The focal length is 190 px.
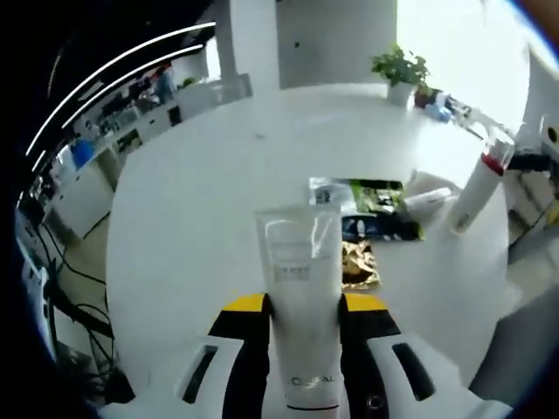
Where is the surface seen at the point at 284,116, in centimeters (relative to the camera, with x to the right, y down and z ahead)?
(-4.2, -31.4, 53.1)

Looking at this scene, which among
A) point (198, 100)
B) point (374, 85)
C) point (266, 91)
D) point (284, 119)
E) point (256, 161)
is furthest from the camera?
point (266, 91)

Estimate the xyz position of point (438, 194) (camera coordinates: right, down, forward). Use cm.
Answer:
(21.4, -3.2, 22.0)

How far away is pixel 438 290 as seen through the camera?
0.158 meters

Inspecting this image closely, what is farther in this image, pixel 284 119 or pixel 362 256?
pixel 284 119

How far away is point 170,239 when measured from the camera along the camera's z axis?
228 millimetres

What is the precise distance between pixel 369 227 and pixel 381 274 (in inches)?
2.53

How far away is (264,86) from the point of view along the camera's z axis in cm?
220.0

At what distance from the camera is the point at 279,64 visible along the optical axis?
234.1 cm

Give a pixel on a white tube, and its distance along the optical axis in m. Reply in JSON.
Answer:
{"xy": [300, 279], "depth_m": 0.098}

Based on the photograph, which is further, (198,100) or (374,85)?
(374,85)

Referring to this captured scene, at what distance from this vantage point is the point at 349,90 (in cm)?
90.6

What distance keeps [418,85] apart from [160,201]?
1.186m

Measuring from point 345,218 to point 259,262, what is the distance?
120mm

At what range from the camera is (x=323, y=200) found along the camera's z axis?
0.258 m

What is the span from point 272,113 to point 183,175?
0.375 metres

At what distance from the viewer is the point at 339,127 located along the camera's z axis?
0.452 m

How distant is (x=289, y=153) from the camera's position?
36.0cm
